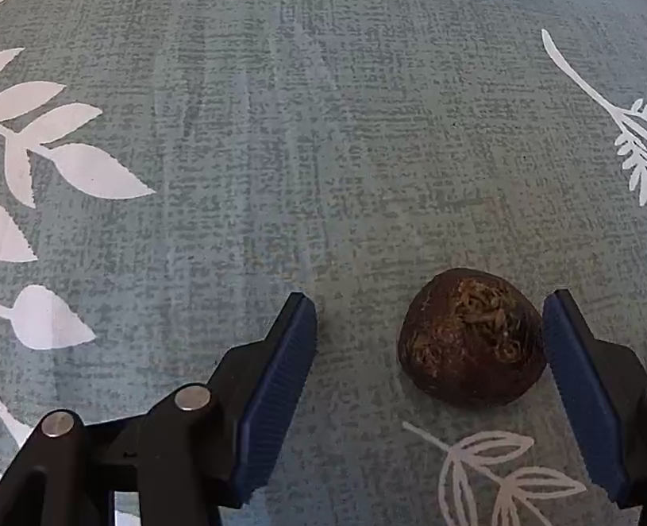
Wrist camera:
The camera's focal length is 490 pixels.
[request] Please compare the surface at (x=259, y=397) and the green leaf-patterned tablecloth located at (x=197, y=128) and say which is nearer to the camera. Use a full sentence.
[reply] Of the surface at (x=259, y=397) and the green leaf-patterned tablecloth located at (x=197, y=128), the shallower in depth is the surface at (x=259, y=397).
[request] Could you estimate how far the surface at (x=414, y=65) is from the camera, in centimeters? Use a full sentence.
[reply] The camera is separated from the surface at (x=414, y=65) by 18.4 cm.
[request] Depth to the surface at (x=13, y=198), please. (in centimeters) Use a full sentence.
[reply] Seen from the camera, the surface at (x=13, y=198) lies at a depth of 13.9 cm.
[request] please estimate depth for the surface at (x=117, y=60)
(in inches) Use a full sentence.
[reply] The camera is separated from the surface at (x=117, y=60) by 6.6 in.
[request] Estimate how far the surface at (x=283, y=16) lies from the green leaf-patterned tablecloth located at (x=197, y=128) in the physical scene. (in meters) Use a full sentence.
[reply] As the crow flies, the green leaf-patterned tablecloth located at (x=197, y=128) to the surface at (x=283, y=16) is 0.069 m.
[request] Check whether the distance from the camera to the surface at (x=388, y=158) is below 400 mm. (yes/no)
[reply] Yes.
